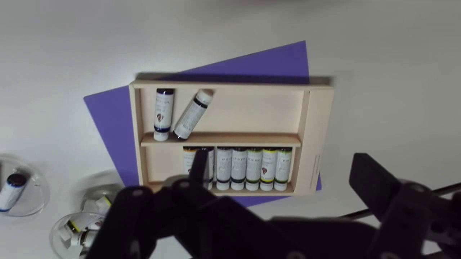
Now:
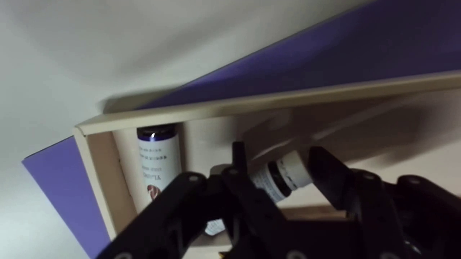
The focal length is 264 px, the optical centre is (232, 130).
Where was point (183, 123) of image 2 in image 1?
[175, 89]
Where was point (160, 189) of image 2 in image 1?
[163, 116]
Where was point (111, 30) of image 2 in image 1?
[149, 43]
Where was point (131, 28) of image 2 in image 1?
[159, 44]
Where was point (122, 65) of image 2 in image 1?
[151, 59]
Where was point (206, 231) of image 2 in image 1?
[180, 137]
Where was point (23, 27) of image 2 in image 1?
[105, 34]
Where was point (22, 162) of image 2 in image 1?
[84, 97]
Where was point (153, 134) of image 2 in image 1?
[164, 92]
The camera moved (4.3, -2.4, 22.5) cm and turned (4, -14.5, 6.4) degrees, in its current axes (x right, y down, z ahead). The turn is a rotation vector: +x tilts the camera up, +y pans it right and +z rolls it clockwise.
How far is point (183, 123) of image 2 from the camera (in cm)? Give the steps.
In image 1: (175, 89)
Lens distortion: small
Without the rotation = (175, 89) rotated by (-4, 14.5, -6.4) degrees = (240, 111)
Parallax in x = 240 - 183 = 57 px
Pixels from centre = 240 - 232 = 8 px
Depth = (focal length * move right - pixels from centre * move ahead) / parallax = (264 * 4.3 - 8 * 22.5) / 57 = (1135.2 - 180) / 57 = 955.2 / 57 = 16.8 cm
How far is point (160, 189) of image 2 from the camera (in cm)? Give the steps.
In image 1: (163, 116)
Lens distortion: small
Without the rotation = (163, 116) rotated by (-4, 14.5, -6.4) degrees = (231, 139)
Parallax in x = 231 - 160 = 71 px
Pixels from centre = 231 - 232 = -1 px
Depth = (focal length * move right - pixels from centre * move ahead) / parallax = (264 * 4.3 - (-1) * 22.5) / 71 = (1135.2 - (-22.5)) / 71 = 1157.7 / 71 = 16.3 cm
